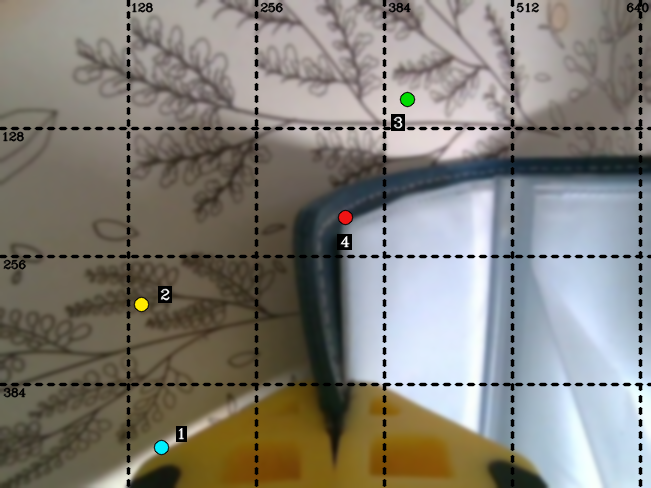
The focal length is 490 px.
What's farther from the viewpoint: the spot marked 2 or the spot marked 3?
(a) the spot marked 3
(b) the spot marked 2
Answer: (a)
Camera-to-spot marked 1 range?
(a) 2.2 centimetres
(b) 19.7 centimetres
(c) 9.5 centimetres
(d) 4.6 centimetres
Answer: (c)
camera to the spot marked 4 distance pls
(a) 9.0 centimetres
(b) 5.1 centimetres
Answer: (a)
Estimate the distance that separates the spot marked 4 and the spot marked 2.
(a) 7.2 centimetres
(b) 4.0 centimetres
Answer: (b)
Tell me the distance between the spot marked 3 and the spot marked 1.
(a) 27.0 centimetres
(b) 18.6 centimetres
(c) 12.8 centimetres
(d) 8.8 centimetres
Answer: (d)
